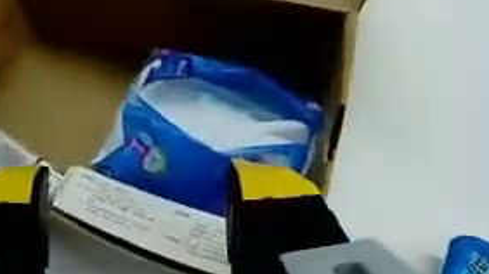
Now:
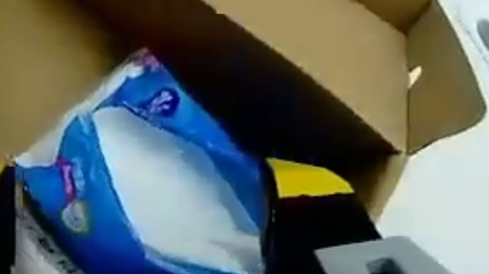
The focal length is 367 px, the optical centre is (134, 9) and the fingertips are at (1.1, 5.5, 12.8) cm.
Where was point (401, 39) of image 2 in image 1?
out of view
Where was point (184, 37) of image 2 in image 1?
[178, 30]
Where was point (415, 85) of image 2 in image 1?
out of view
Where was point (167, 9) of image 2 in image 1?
[161, 16]
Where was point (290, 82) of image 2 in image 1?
[259, 11]
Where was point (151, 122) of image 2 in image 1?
[181, 76]
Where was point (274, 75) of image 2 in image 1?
[248, 13]
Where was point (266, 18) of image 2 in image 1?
out of view
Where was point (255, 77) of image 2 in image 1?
[237, 22]
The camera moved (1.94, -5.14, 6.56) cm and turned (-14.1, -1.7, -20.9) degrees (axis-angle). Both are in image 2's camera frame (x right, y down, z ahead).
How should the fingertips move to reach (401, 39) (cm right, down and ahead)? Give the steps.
Same point in image 1: out of view, so can't triangulate
Depth: about 20.7 cm
Right of the camera: about 18.7 cm
Down from the camera: about 2.1 cm
Offset = (right, down, depth) - fingertips = (18.7, 2.1, 20.7) - (1.1, 5.5, 12.8) = (17.6, -3.4, 7.9) cm
Between the fingers? no
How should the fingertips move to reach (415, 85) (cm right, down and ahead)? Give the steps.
Same point in image 1: out of view, so can't triangulate
Depth: about 14.6 cm
Right of the camera: about 14.5 cm
Down from the camera: about 4.0 cm
Offset = (right, down, depth) - fingertips = (14.5, 4.0, 14.6) - (1.1, 5.5, 12.8) = (13.4, -1.5, 1.8) cm
Between the fingers? no
